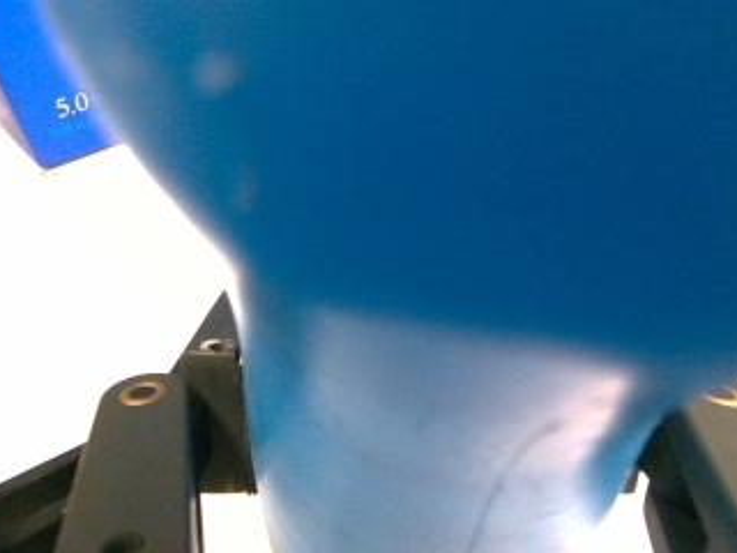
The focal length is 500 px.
Operator: In this picture, how far from the camera is the point at [685, 415]?
a: 0.3 inches
b: 1.3 inches
c: 2.7 inches
d: 0.6 inches
Robot: c
Operator: How far is the point at [1, 233] from the point at [116, 436]?
a: 8.9 inches
b: 19.6 inches
c: 13.2 inches
Robot: a
Operator: Depth-wise, how much farther is the point at [160, 238] than the point at [3, 346]?
a: 0.9 inches
b: 1.8 inches
Robot: b
Operator: What distance is the point at [116, 436] from the camera at?
a: 1.5 inches
b: 2.5 inches
c: 4.1 inches
Robot: b
Operator: what is distance of the point at [109, 461] to the camera
a: 2.3 inches
b: 1.6 inches
Robot: a
Operator: Estimate the distance from the camera to the point at [1, 233].
a: 5.1 inches
b: 2.9 inches
c: 1.6 inches
d: 9.1 inches
Robot: d
